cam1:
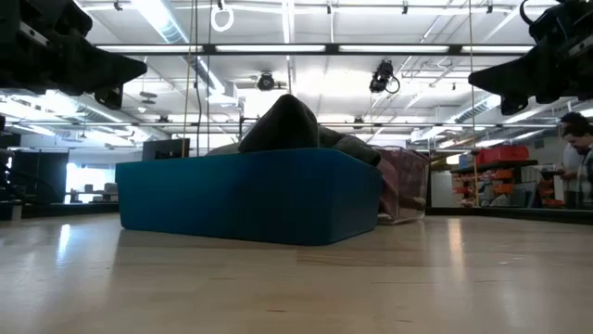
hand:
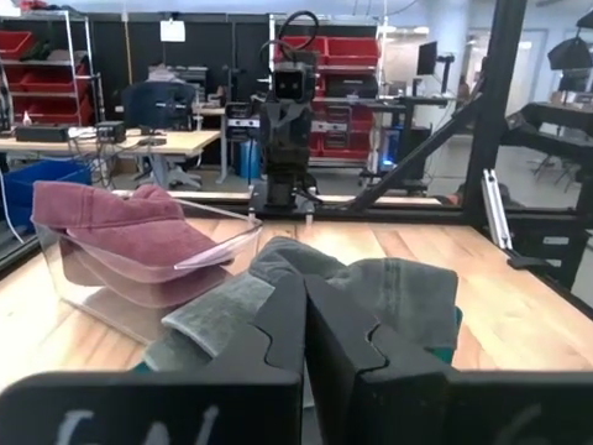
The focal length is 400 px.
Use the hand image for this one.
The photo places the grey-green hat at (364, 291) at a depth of 12 inches.
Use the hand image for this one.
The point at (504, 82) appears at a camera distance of 28 inches.
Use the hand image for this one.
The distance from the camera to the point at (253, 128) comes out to 26 inches.
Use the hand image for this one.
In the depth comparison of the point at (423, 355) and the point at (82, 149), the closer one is the point at (423, 355).
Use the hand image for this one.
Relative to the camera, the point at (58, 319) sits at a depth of 17 inches.
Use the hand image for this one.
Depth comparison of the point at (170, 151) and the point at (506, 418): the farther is the point at (170, 151).
